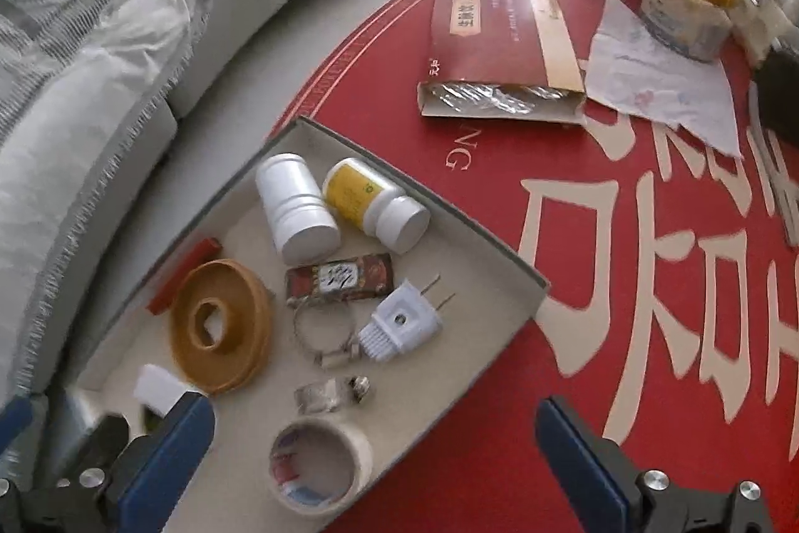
Q1. From the camera's view, which side of the white block at (159,389) faces away from the tape roll at (320,466), right or left, so a sideways reach there won't hit the tape roll at (320,466)?
Options: right | left
A1. left

Q2. If the white block at (159,389) were pushed directly toward the centre of the photo, which way would it move in the image, right or left?
Options: right | left
A2. right

